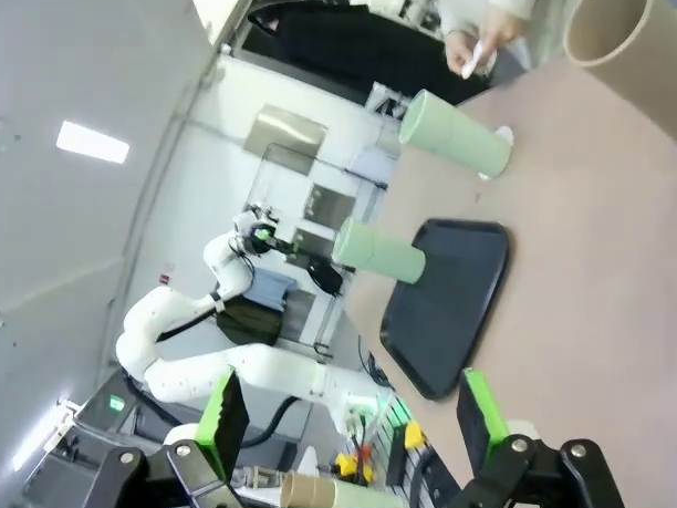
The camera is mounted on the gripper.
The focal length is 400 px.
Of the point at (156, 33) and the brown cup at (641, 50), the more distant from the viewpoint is the point at (156, 33).
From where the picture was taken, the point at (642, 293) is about 26 cm away.
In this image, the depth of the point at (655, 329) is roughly 24 cm.
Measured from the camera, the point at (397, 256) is 72 cm away.
